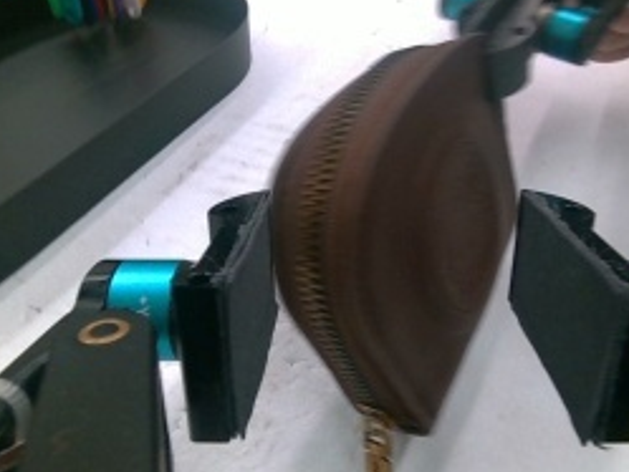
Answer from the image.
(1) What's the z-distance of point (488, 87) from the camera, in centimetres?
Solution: The depth is 16.0 cm.
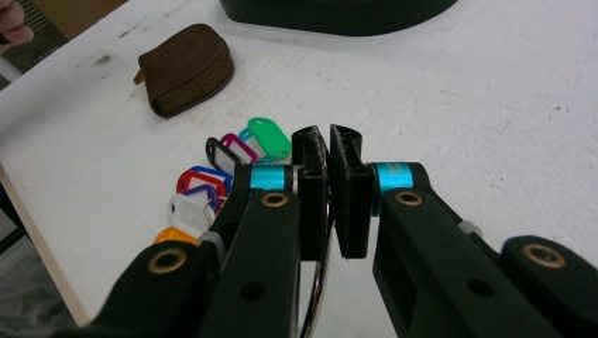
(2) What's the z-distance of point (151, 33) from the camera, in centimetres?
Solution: The depth is 42.8 cm.
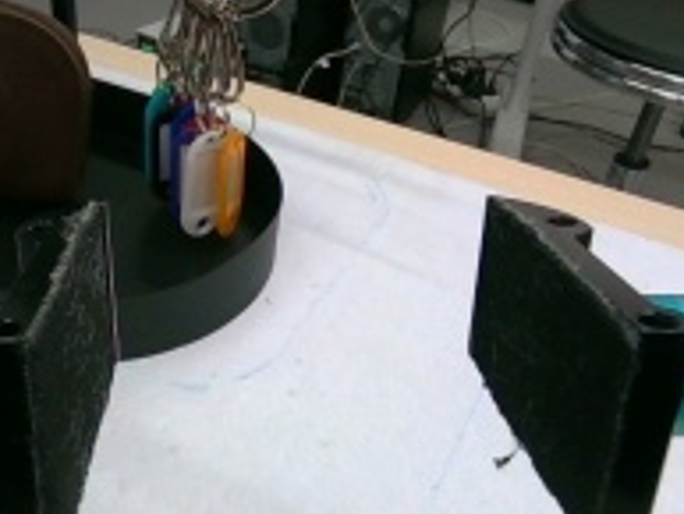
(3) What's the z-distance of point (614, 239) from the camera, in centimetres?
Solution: The depth is 38.2 cm.
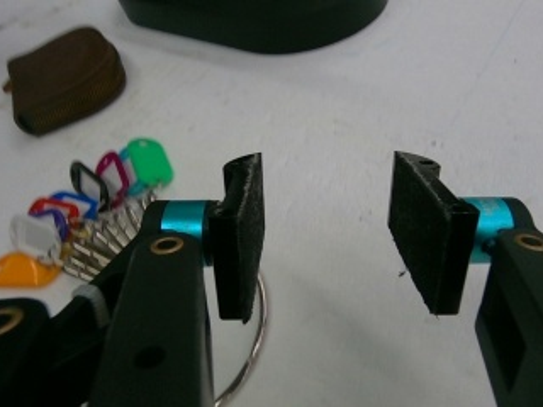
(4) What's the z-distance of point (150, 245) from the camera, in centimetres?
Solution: The depth is 7.7 cm.
